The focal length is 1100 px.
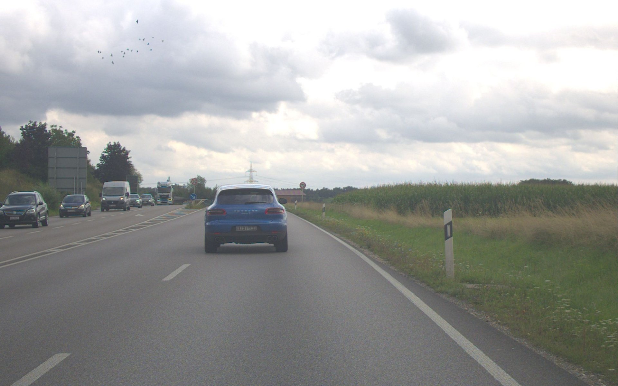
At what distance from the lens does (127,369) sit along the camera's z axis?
352 inches

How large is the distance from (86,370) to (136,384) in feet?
2.83

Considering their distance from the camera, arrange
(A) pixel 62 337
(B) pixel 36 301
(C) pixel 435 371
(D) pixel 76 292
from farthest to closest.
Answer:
1. (D) pixel 76 292
2. (B) pixel 36 301
3. (A) pixel 62 337
4. (C) pixel 435 371

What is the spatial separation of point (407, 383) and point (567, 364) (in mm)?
1646

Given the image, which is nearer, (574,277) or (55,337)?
(55,337)

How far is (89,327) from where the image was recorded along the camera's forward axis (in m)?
11.6

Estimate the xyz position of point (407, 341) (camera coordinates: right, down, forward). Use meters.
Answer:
(0.95, 1.43, 10.42)

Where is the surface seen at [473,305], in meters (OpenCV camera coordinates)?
(2.02, 1.41, 13.42)

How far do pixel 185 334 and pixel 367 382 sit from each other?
325cm

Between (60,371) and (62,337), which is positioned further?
(62,337)

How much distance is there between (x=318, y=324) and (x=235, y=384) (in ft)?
11.5

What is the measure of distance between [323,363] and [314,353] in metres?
0.59

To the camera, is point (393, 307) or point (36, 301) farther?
point (36, 301)

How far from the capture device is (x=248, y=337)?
10.8 meters

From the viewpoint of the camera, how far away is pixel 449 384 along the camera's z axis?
26.5ft

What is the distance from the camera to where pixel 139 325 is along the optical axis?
459 inches

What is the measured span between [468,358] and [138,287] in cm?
811

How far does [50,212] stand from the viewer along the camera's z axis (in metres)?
50.7

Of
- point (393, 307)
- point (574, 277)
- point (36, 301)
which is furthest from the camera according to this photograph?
point (574, 277)

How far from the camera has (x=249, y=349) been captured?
9.96 meters

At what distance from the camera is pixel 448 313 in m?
12.5

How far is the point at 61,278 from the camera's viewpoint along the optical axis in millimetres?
18731

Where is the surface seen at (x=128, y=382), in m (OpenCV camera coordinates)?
(-1.34, 1.45, 8.28)
